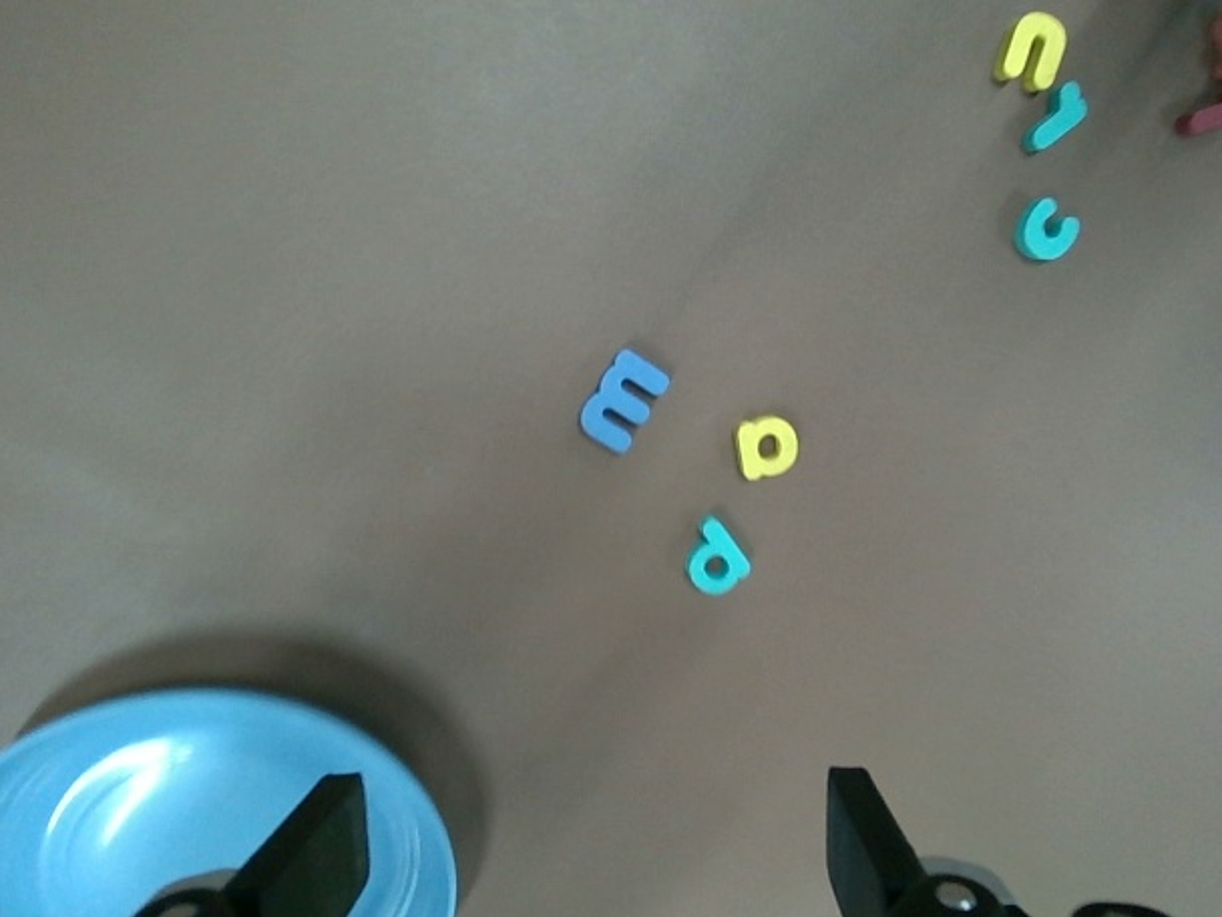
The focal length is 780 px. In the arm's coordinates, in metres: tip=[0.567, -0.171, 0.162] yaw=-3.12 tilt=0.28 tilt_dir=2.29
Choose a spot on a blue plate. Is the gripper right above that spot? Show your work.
Blue plate: pixel (131, 795)
Spot straight below the gripper: (548, 524)
Gap right in the picture: about -0.174 m
Gap up in the picture: about -0.096 m
Picture right, in the arm's axes = (cos(yaw), sin(yaw)) = (cos(-3.12), sin(-3.12)) = (-1.000, -0.022)
Picture up, in the arm's axes = (-sin(yaw), cos(yaw)) = (0.022, -1.000)
Move = gap right * picture right + gap up * picture up = -0.174 * (-1.000, -0.022) + (-0.096) * (0.022, -1.000) = (0.172, 0.100) m
New position = tip + move = (0.567, -0.171) + (0.172, 0.100) = (0.739, -0.071) m
Distance to move = sqrt(0.172^2 + 0.100^2) = 0.199 m
Lined up (within 0.02 m)? 0.199 >= 0.02, so no
